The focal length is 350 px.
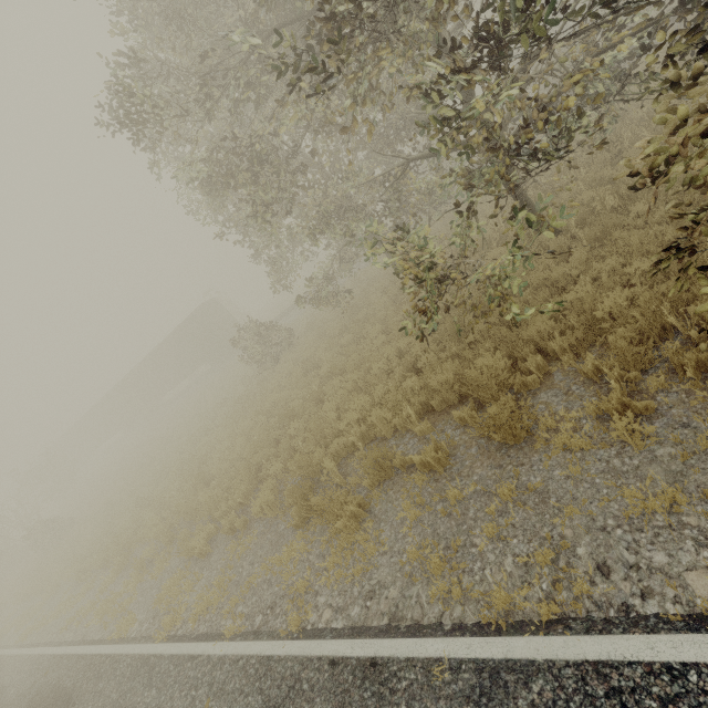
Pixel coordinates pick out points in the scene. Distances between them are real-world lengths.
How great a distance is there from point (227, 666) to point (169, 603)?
11.7 feet

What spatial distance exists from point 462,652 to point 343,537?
8.62ft

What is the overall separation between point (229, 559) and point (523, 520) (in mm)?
6156

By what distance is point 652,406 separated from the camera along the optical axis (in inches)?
154

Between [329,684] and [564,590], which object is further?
[329,684]

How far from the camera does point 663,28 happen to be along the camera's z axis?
16.8ft

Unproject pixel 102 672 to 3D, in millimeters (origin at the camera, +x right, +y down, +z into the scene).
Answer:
(-5071, 6408, 7133)

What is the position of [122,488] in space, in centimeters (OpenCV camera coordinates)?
(-1398, 811, 2136)

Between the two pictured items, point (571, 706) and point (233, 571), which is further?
point (233, 571)

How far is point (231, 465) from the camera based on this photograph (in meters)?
12.0

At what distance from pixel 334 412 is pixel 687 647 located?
7.67 m

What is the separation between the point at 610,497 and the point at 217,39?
425 inches

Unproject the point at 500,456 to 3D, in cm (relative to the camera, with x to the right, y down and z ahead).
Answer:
(203, 142, 491)

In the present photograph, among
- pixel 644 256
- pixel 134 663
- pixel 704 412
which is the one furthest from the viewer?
pixel 134 663

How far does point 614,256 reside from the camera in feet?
19.9

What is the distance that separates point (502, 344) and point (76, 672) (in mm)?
11446

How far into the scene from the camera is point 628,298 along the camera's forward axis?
5.14 meters

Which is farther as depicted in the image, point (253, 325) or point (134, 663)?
point (253, 325)

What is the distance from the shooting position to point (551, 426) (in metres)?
4.67

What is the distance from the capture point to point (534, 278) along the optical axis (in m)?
7.44

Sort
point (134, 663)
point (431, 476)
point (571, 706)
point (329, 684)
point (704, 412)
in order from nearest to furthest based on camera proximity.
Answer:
point (571, 706)
point (704, 412)
point (329, 684)
point (431, 476)
point (134, 663)

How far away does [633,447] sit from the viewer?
3842 millimetres

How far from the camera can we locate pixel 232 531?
820 cm
